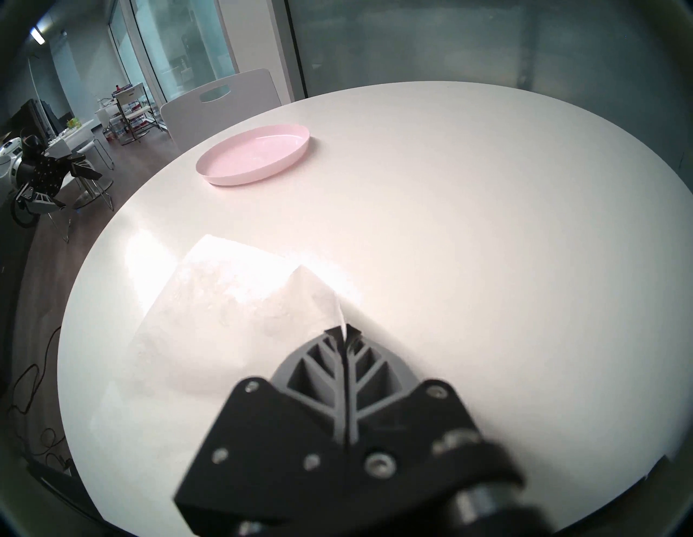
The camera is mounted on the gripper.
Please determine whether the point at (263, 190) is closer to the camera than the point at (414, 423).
no
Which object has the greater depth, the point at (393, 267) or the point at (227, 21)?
the point at (227, 21)
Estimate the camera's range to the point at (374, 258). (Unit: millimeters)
roughly 223 mm
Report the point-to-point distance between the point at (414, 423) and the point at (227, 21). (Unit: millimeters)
roughly 1738 mm
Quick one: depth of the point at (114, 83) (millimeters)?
roughly 3786 mm
